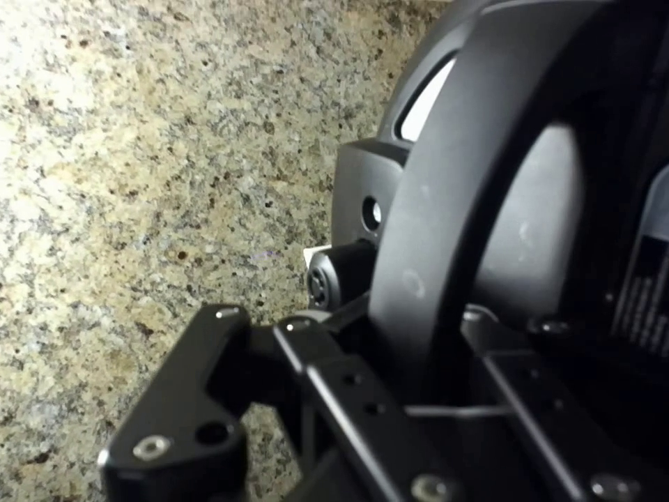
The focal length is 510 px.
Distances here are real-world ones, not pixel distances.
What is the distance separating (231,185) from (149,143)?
0.256 ft

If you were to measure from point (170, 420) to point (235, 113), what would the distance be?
41.5 cm

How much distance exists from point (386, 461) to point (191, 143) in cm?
41.1

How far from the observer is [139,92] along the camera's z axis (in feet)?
1.436

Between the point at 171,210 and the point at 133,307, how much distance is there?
0.088 meters

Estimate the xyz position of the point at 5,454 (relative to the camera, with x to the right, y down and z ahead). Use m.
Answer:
(-0.227, 0.140, 0.341)

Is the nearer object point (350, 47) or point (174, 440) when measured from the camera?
point (174, 440)

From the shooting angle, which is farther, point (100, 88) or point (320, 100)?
point (320, 100)

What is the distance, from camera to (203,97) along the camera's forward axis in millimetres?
462

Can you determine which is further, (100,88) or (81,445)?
(100,88)

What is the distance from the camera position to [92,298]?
385mm

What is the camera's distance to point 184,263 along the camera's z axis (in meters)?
0.419

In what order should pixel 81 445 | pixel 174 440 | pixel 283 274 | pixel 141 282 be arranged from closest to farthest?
pixel 174 440 → pixel 81 445 → pixel 141 282 → pixel 283 274

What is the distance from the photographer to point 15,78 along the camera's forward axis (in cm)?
39.9

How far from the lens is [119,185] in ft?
1.355

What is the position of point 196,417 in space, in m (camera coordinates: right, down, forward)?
(-0.026, 0.031, 0.094)

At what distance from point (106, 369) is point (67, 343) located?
0.034m

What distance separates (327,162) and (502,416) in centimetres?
41.6

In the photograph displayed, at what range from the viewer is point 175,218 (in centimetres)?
42.6

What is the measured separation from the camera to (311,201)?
1.581 ft

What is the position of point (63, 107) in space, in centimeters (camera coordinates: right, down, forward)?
(-22.2, -11.8, 40.9)

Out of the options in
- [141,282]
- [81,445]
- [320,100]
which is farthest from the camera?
[320,100]

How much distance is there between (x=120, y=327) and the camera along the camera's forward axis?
0.388 meters
